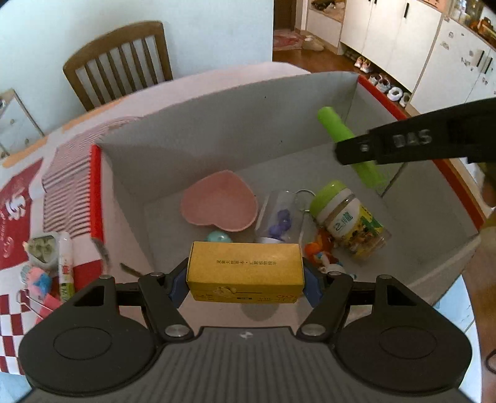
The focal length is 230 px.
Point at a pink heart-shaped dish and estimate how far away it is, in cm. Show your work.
Location: (221, 200)
Edge pixels: (184, 192), (257, 206)
Span in pixels = √((257 - 184)² + (206 - 192)²) = 74 px
Physical span ≈ 7.6 cm
Depth = focal length · physical span / span in pixels = 230 · 7.6 / 74 = 23.6 cm
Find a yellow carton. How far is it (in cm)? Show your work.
Location: (248, 273)
Edge pixels: (187, 271), (303, 274)
Span in pixels = √((303 - 187)² + (274 - 271)²) = 116 px
Physical span ≈ 6.5 cm
Depth = focal length · physical span / span in pixels = 230 · 6.5 / 116 = 12.9 cm
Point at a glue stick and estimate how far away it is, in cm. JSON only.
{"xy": [66, 280], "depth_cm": 18.9}
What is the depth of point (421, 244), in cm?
19.4
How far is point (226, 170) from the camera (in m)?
0.261
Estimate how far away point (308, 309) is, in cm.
19.1
